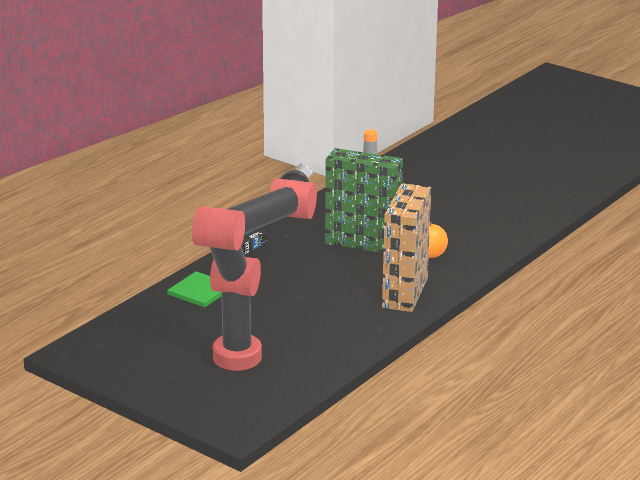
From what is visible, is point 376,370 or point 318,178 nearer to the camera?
point 376,370

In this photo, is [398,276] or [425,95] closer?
[398,276]

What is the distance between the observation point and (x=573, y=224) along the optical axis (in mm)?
3815

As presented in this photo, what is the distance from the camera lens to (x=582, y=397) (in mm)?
4613

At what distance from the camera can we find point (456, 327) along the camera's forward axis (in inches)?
194.62

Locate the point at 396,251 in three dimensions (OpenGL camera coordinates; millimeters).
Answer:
(155, -23, -3388)

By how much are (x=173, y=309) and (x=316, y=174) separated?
2464 millimetres

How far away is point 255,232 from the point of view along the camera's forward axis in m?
3.696

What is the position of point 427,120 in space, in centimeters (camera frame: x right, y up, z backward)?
(40.1, 44.6, -623.4)

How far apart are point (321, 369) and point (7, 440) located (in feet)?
4.792

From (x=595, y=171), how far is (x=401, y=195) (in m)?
0.796

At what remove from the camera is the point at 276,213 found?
317.9 cm

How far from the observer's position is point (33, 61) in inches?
226.69

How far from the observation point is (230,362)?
3.228 meters

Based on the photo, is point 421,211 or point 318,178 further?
point 318,178

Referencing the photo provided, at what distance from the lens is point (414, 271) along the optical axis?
134.13 inches

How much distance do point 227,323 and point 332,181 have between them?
54.6cm

